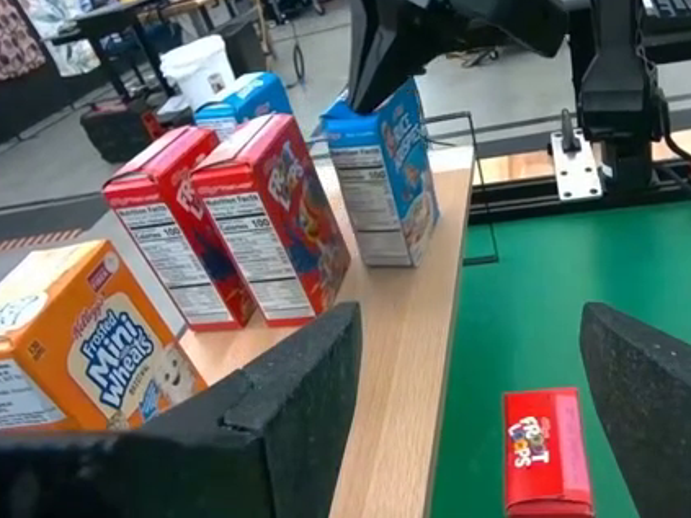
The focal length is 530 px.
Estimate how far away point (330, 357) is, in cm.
8.2
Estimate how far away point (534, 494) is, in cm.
24.9
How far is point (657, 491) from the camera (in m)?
0.08
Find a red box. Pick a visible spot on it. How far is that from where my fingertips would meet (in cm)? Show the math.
Where the fingertips would meet: pixel (473, 324), depth ≈ 11.0 cm
Red box: pixel (167, 221), depth ≈ 31.8 cm
Ahead = object depth − fingertip depth = 31.8 − 11.0 = 20.8 cm
Right of the fingertips ≈ -16.5 cm
Down from the fingertips ≈ -2.6 cm
Straight-line distance = √(ahead² + right² + down²) = √(20.8² + (-16.5)² + (-2.6)²) = 26.7 cm
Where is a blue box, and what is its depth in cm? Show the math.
Location: (254, 97)
Edge pixels: (194, 122), (283, 88)
Span in pixels = √((283 − 194)² + (122 − 88)²) = 95 px
Real span ≈ 7.8 cm
Distance = focal length × real span ÷ span in pixels = 530 × 7.8 ÷ 95 = 43.5 cm
